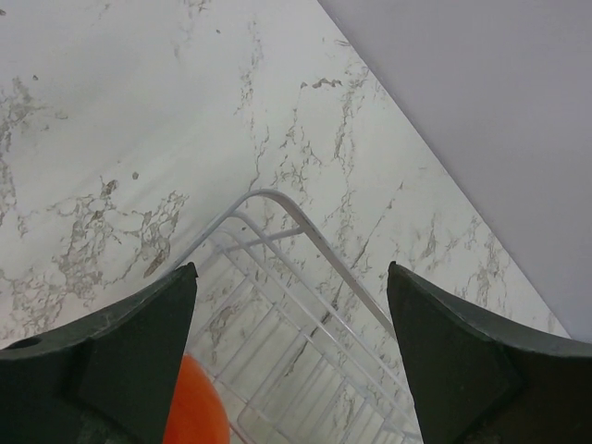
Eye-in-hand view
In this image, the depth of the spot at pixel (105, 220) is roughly 23.2 centimetres.
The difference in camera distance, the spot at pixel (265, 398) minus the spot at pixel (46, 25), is 5.6 centimetres.
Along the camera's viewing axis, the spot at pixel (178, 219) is 25.4 centimetres out.
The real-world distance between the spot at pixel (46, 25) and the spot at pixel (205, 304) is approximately 20.6 centimetres.
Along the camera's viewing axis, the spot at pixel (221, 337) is 26.4 centimetres out.
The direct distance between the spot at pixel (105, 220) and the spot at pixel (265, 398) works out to 17.5 centimetres.
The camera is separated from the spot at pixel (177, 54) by 26.1 centimetres.
